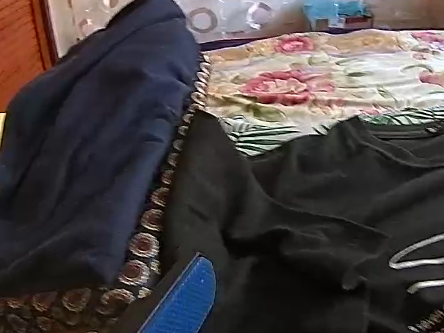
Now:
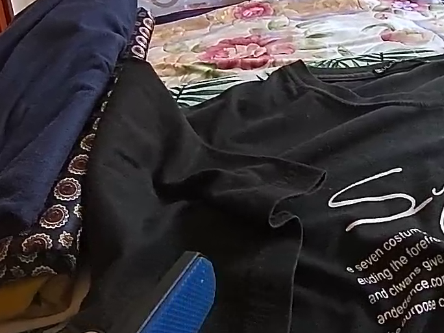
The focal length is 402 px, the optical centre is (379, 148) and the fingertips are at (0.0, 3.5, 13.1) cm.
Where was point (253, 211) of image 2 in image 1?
[325, 273]
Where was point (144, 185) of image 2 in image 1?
[214, 240]
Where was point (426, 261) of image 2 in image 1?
out of view
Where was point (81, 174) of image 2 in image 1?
[157, 231]
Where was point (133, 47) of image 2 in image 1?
[194, 94]
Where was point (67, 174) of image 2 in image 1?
[141, 229]
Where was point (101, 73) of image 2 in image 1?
[167, 123]
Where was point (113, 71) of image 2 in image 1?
[179, 122]
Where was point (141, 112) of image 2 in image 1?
[213, 169]
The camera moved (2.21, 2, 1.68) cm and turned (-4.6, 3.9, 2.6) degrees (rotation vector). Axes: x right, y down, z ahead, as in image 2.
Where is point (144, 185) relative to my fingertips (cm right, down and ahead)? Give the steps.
Match in image 1: (214, 240)
Lens distortion: too large to triangulate
Depth ≈ 19.3 cm
Right of the camera ≈ -12.9 cm
Down from the camera ≈ 2.0 cm
From the fingertips = (right, down, depth) − fingertips = (-12.9, 2.0, 19.3) − (0.0, 3.5, 13.1) = (-12.9, -1.5, 6.2) cm
Between the fingers? no
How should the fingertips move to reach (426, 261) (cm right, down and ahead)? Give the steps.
Match in image 1: out of view, so can't triangulate
Depth ≈ 18.2 cm
Right of the camera ≈ 2.2 cm
Down from the camera ≈ 5.3 cm
From the fingertips = (right, down, depth) − fingertips = (2.2, 5.3, 18.2) − (0.0, 3.5, 13.1) = (2.2, 1.8, 5.1) cm
Between the fingers? no
